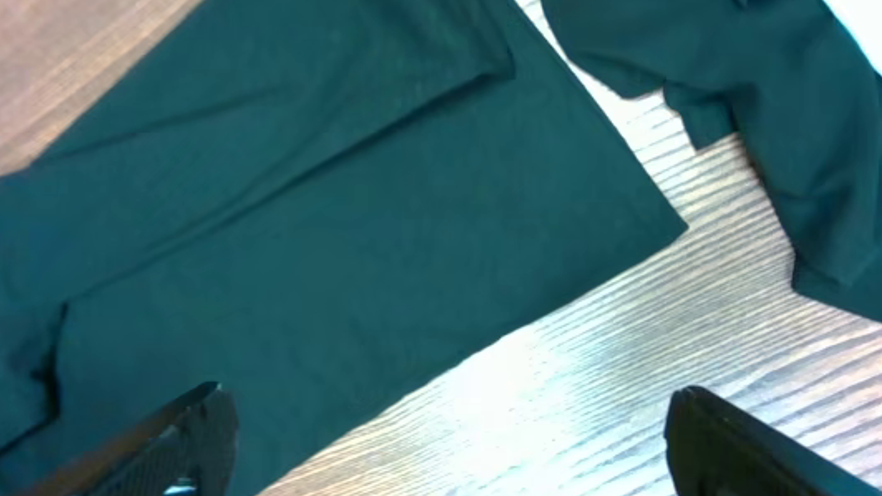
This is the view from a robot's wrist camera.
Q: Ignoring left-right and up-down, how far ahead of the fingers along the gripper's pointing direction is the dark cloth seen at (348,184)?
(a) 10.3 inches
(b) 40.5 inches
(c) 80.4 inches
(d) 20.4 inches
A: (a) 10.3 inches
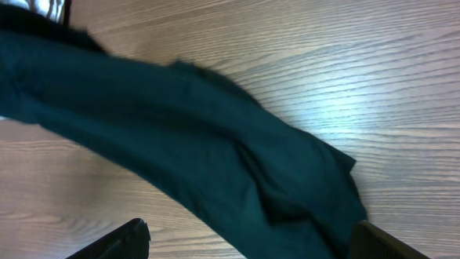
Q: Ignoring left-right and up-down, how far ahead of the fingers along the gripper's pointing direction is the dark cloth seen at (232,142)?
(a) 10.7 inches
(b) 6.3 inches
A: (a) 10.7 inches
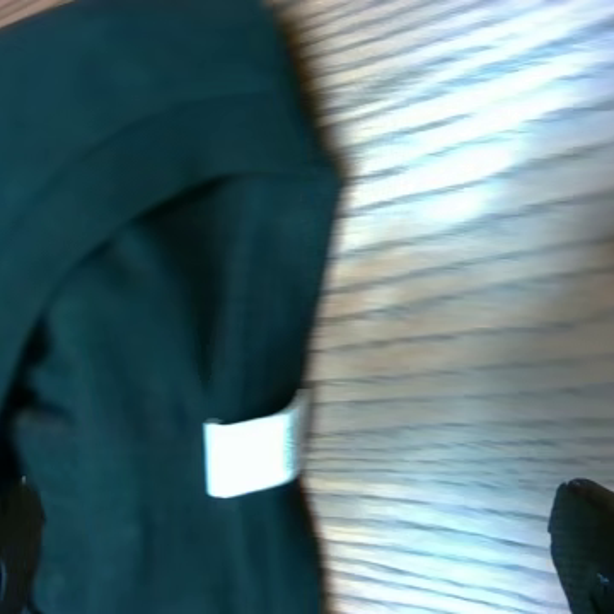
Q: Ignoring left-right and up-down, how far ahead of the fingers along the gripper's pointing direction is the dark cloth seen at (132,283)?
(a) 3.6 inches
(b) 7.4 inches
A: (a) 3.6 inches
